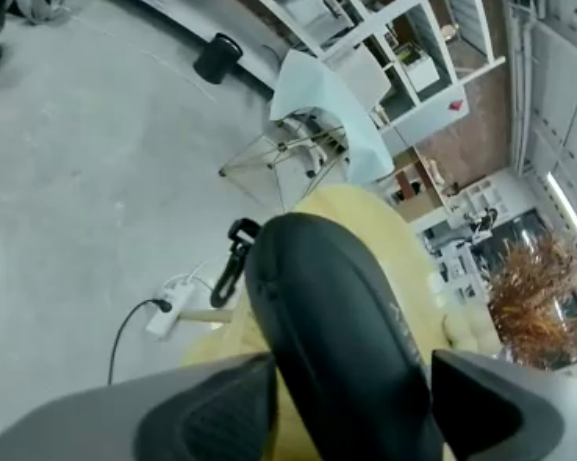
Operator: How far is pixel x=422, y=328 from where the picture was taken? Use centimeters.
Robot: Roughly 25.7 cm from the viewpoint.
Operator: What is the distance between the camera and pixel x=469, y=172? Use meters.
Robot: Depth: 3.790 m.
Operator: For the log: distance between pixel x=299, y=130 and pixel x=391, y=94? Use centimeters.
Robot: Looks like 109.4 cm.
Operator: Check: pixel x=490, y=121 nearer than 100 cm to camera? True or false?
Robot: false
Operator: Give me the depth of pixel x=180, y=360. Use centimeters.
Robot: Estimated at 66.3 cm.
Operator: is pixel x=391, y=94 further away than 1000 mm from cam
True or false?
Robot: true
